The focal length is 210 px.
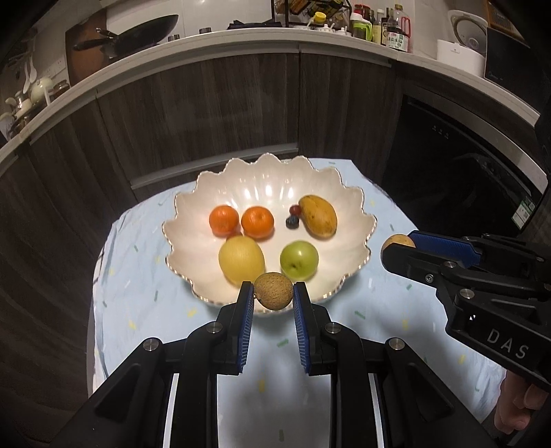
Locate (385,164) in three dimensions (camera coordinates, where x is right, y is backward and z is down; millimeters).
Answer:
(471, -767, -293)

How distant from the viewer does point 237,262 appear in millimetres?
233

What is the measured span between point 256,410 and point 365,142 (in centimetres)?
84.3

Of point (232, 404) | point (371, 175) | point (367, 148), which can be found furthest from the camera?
point (371, 175)

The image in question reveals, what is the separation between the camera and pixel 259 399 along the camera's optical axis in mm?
172

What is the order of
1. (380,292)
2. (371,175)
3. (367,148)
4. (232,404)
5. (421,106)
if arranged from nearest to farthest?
(232,404)
(380,292)
(421,106)
(367,148)
(371,175)

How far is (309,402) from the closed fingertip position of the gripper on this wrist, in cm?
15.0

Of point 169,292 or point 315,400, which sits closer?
point 315,400

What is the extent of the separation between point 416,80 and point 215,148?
0.71m

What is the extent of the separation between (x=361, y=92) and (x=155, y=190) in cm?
75.8

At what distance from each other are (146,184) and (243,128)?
1.172 feet

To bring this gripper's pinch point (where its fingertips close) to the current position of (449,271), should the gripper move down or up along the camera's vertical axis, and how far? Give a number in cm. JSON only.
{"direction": "up", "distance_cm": 1.8}

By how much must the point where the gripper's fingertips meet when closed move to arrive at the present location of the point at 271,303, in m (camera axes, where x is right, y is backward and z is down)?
(-0.001, 0.021, 0.002)

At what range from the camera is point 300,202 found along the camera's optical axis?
1.049 feet

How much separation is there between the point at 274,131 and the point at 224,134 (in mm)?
156

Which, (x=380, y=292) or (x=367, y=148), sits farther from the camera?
(x=367, y=148)

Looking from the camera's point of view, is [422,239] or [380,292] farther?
[380,292]

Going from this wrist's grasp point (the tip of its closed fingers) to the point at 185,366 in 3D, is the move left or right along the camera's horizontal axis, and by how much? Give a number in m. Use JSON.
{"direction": "left", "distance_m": 0.029}

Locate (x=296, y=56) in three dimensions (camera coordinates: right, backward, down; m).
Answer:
(0.065, -0.430, -0.490)

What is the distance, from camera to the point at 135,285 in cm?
26.1

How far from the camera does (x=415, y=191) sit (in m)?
0.65

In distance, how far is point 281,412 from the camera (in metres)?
0.16

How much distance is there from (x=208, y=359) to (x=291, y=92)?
0.65 metres

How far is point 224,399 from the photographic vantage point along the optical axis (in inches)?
6.74

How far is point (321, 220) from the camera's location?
28.9 cm

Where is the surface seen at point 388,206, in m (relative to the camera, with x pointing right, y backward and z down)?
(0.213, -0.348, -0.052)

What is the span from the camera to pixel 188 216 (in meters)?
0.30
